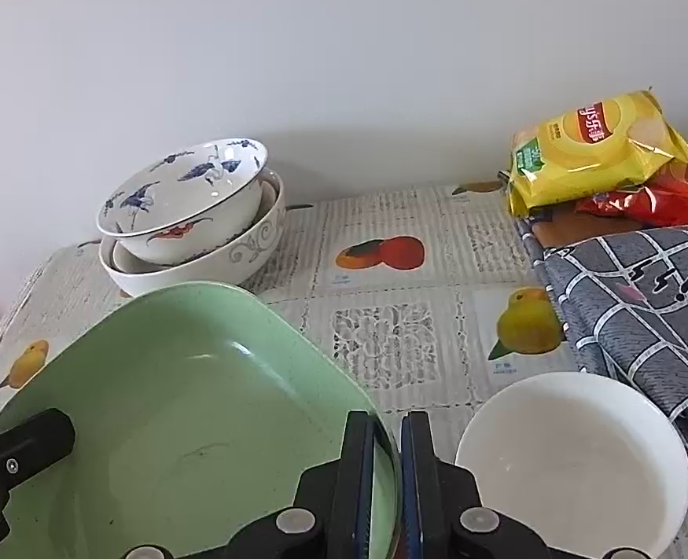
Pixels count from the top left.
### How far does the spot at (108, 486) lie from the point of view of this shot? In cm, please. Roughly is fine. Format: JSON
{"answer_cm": 15}

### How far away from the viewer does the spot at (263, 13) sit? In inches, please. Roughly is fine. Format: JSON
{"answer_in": 18}

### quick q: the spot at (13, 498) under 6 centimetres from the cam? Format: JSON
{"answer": false}

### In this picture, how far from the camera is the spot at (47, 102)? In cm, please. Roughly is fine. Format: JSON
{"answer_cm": 50}

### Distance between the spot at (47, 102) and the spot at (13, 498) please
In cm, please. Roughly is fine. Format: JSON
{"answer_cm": 54}

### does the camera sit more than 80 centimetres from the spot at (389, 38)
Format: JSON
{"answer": false}

